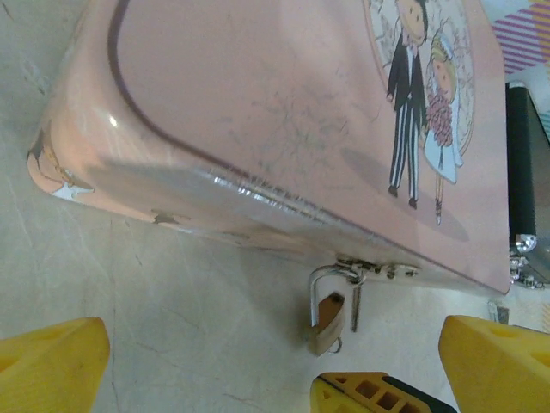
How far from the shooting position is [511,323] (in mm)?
525

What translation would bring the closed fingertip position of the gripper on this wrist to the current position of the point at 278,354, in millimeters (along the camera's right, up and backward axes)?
(4, -45, -92)

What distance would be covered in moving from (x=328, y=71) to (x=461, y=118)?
10.6 centimetres

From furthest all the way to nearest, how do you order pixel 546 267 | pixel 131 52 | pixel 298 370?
pixel 546 267 > pixel 298 370 > pixel 131 52

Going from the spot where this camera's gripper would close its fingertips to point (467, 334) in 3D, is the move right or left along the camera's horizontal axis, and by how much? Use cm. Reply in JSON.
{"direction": "right", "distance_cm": 4.7}

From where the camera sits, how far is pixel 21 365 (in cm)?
6.6

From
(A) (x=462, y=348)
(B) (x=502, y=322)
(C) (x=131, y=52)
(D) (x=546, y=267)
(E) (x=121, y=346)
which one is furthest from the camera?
(B) (x=502, y=322)

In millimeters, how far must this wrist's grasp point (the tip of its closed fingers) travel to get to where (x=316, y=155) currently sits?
51

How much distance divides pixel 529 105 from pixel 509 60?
0.317ft

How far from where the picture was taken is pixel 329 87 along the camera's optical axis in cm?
10.0

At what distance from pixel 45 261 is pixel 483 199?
0.685 feet

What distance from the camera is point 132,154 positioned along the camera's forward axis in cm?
6.6

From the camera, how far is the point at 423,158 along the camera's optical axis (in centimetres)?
13.7

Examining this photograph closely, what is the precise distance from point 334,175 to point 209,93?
0.043 m

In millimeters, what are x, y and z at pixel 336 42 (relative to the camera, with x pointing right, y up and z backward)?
(21, 51, -104)

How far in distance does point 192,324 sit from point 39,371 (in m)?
0.087

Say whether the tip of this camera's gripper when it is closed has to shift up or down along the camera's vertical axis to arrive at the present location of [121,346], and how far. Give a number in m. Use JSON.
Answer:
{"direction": "down", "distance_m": 0.019}

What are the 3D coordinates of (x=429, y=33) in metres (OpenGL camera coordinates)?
(0.072, 0.078, -0.151)

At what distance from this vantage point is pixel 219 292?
0.163 m

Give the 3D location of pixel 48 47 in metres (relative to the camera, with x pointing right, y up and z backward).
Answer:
(-0.080, 0.058, -0.121)

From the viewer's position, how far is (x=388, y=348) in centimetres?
26.5

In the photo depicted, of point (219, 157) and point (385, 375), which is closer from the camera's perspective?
point (219, 157)

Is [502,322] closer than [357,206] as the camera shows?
No

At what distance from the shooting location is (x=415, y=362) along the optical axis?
0.965 ft

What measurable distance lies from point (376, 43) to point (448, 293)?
12.55 inches

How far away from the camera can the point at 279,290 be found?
7.48 inches

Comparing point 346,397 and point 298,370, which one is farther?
point 298,370
